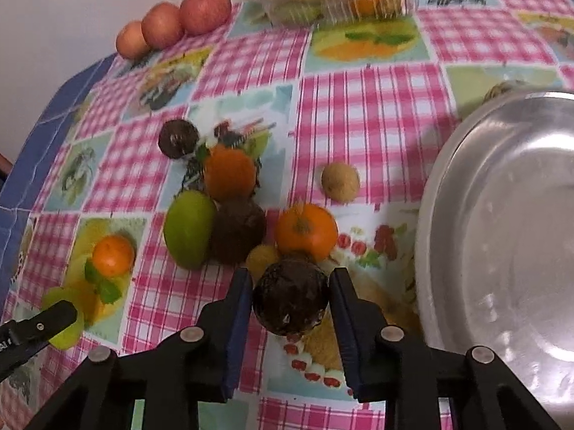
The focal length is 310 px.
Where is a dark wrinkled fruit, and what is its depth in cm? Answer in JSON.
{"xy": [290, 297], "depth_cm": 10.9}
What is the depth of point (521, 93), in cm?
15.1
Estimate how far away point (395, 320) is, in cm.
15.1
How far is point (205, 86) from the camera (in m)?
0.307
